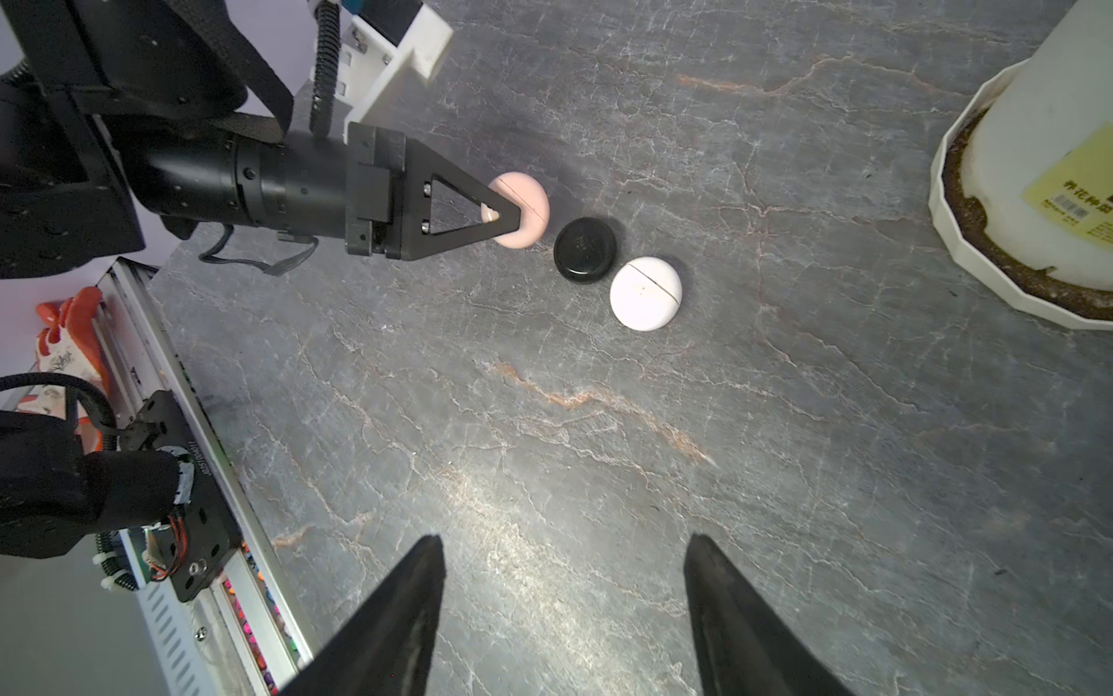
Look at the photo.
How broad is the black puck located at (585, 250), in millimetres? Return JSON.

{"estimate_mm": 48}

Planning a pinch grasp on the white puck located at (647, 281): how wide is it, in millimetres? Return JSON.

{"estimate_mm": 49}

